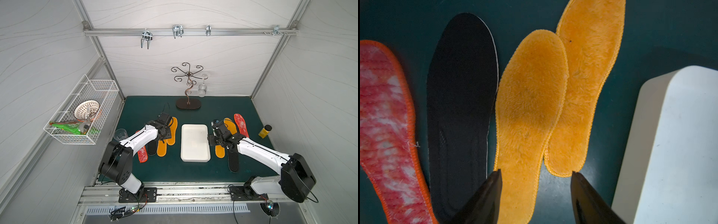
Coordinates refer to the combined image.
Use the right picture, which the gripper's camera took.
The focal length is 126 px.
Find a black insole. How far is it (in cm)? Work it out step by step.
Location: (460, 97)
Edge pixels: (427, 114), (489, 122)
Apparent size = √((489 − 427)² + (122 − 114)²) = 63 px
True size ≈ 7.3 cm
Distance = focal length × true size ÷ apparent size = 126 × 7.3 ÷ 63 = 14.6 cm
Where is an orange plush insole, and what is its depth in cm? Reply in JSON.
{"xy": [530, 106], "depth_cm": 14.3}
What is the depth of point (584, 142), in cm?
15.7
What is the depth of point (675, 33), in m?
0.160
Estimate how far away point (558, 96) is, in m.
0.141
